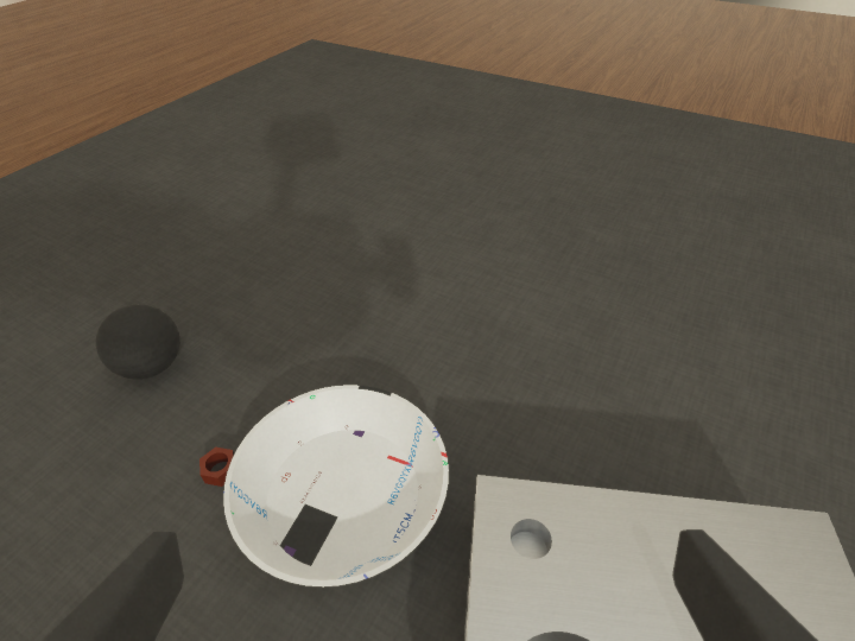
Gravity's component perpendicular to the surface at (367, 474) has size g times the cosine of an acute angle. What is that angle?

Approximately 0°.

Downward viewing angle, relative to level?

Approximately 44°.

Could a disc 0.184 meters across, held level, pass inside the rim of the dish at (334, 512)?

Nope.

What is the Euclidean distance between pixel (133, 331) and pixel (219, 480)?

Approximately 0.096 meters.

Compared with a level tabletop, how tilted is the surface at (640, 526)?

Approximately 0°.

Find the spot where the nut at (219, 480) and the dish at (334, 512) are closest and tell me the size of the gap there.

Approximately 0.012 meters.

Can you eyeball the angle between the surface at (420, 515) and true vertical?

Approximately 34°.

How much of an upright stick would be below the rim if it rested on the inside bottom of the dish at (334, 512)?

Approximately 0.020 meters.

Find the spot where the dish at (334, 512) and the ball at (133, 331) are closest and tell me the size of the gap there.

Approximately 0.079 meters.

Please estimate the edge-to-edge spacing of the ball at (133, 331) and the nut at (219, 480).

Approximately 0.064 meters.

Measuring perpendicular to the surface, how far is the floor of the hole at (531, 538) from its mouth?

Approximately 0.011 meters.

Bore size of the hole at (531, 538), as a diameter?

Approximately 0.016 meters.

